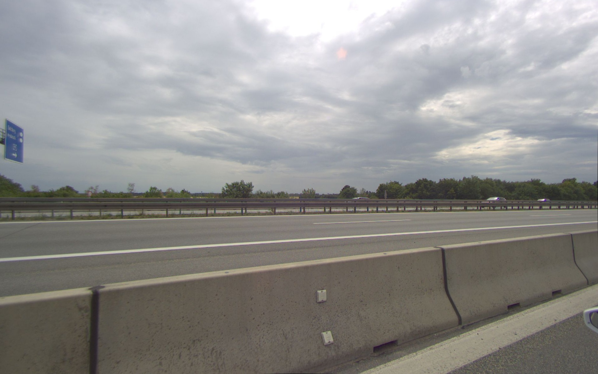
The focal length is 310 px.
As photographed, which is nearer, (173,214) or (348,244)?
(348,244)

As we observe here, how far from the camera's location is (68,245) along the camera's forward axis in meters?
7.35

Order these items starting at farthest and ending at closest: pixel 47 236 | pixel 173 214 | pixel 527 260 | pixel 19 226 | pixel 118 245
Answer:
1. pixel 173 214
2. pixel 19 226
3. pixel 47 236
4. pixel 118 245
5. pixel 527 260

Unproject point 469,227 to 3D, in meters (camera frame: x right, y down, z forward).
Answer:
(6.83, 1.49, 12.42)

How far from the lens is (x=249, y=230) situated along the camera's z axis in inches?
415

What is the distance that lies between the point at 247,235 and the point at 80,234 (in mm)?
4760

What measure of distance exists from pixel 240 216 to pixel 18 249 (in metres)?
8.74

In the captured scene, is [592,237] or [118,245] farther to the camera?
[118,245]

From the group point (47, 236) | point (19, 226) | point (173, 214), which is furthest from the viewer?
point (173, 214)

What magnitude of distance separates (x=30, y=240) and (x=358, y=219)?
11.7 meters

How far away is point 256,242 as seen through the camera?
834 cm

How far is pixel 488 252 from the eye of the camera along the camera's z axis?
4185 mm

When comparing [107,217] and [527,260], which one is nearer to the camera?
[527,260]

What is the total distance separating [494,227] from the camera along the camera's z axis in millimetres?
12560

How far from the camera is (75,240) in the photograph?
26.6 feet

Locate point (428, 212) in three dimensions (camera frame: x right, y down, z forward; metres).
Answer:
(8.18, 1.45, 19.72)

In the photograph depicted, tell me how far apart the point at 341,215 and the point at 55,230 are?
39.5ft

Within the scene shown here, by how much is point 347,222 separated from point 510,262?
9.18m

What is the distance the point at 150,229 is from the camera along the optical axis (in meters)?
10.1

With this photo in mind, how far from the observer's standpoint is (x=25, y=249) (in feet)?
22.3

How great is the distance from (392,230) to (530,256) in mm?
6328

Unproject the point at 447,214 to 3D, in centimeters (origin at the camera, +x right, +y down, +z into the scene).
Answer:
(882, 148, 1854)

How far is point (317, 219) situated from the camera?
14145mm
